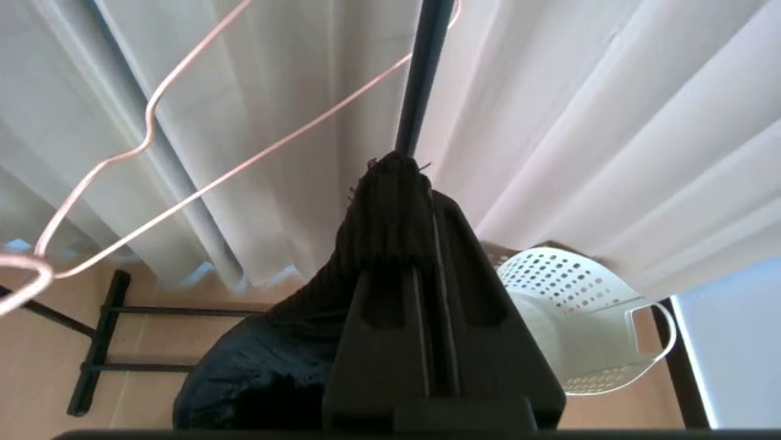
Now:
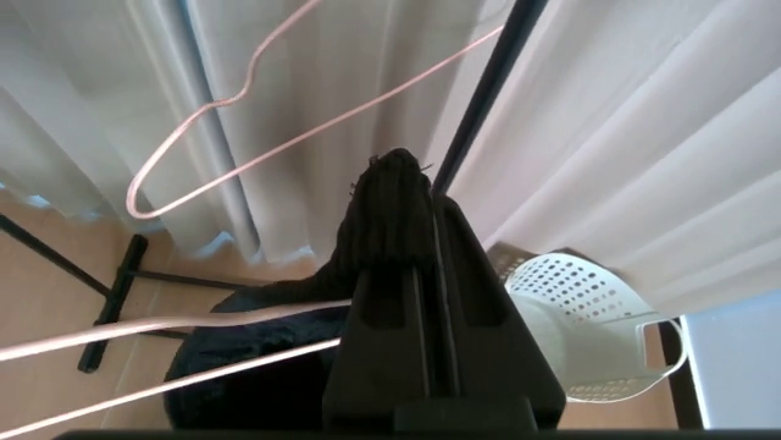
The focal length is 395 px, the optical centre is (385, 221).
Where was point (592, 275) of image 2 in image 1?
[577, 266]
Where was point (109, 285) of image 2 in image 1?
[93, 325]
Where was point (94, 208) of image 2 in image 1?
[72, 244]
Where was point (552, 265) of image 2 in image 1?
[536, 260]
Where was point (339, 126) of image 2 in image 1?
[299, 146]
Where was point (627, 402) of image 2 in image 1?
[627, 388]
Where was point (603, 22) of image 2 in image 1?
[540, 21]
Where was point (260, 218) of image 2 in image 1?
[237, 243]
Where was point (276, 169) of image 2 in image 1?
[244, 190]
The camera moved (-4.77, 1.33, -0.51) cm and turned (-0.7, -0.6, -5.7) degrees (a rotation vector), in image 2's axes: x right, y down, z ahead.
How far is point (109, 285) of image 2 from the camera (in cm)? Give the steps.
Match in image 1: (93, 325)
Lens distortion: small
With the camera's turn undone = (93, 325) rotated by (0.7, 0.6, 5.7) degrees = (92, 290)
Disparity in x = 92 - 109 = -17 px
Pixels from centre = 92 - 385 = -293 px
Depth = (focal length · move right - pixels from centre · move ahead) / disparity = (395 · (-4.77) - (-293) · (-0.51)) / (-17) = (-1884.15 - 149.43) / (-17) = -2033.58 / (-17) = 119.6 cm
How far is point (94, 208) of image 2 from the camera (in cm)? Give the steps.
Match in image 1: (72, 244)
Lens distortion: small
With the camera's turn undone = (72, 244) rotated by (0.7, 0.6, 5.7) degrees = (78, 208)
Disparity in x = 78 - 94 = -16 px
Pixels from centre = 78 - 385 = -307 px
Depth = (focal length · move right - pixels from centre · move ahead) / disparity = (395 · (-4.77) - (-307) · (-0.51)) / (-16) = (-1884.15 - 156.57) / (-16) = -2040.72 / (-16) = 127.5 cm
